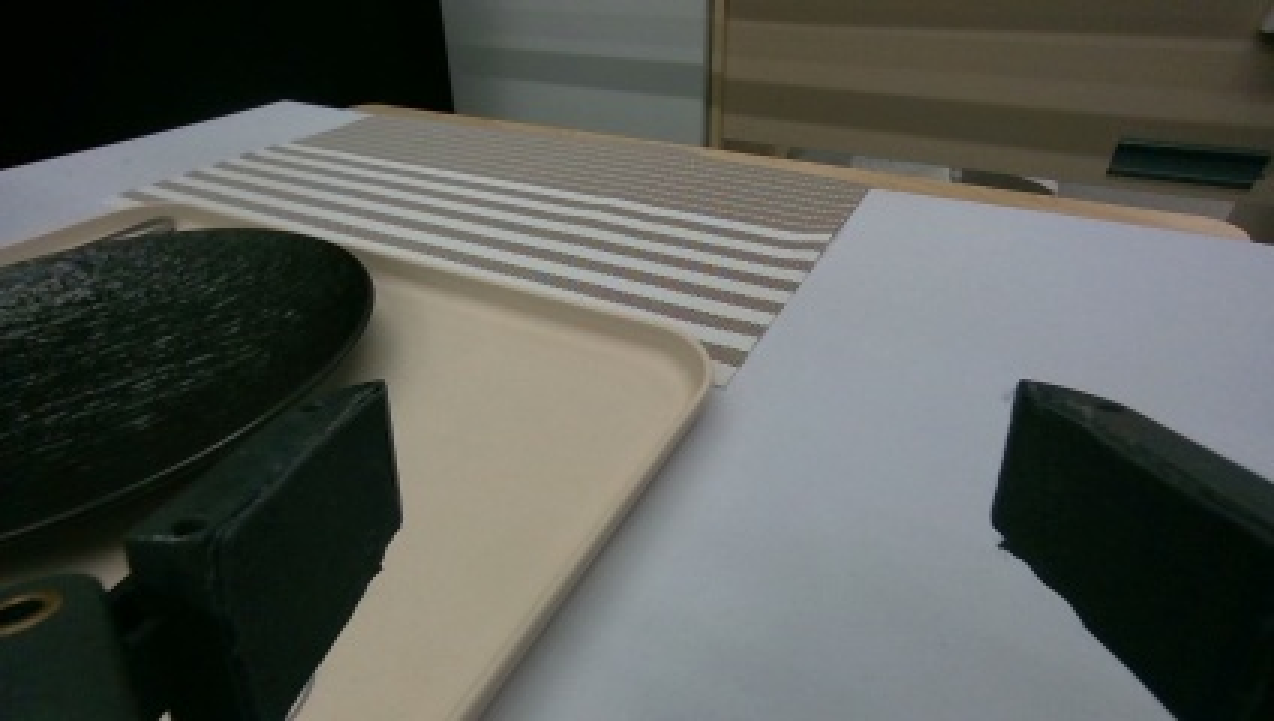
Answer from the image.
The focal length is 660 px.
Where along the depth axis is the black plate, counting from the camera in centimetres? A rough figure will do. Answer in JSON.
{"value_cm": 25}
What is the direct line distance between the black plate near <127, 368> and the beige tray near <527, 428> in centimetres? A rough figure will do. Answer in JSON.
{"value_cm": 16}
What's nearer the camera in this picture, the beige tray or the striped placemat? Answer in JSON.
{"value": "beige tray"}
